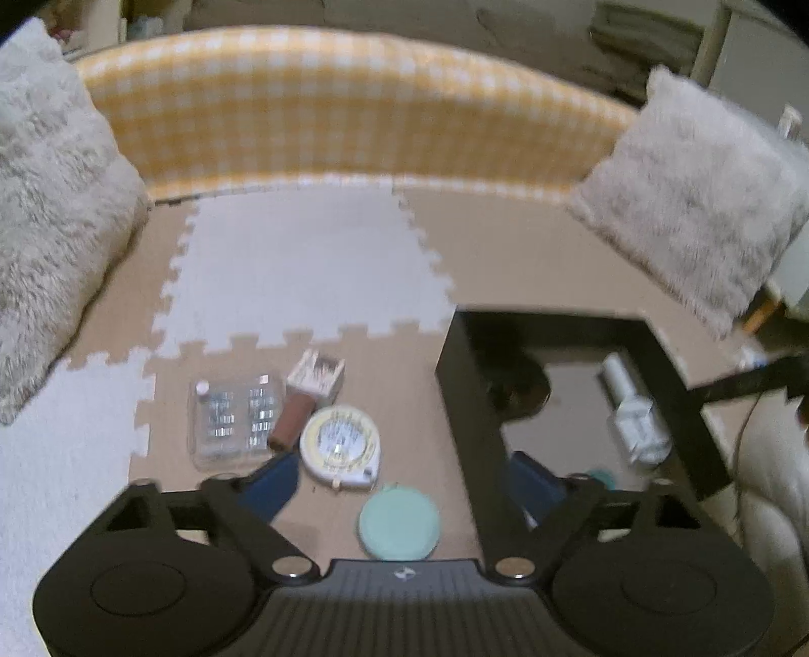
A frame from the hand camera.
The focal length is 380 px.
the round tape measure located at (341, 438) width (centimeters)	5.1
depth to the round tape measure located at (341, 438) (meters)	0.236
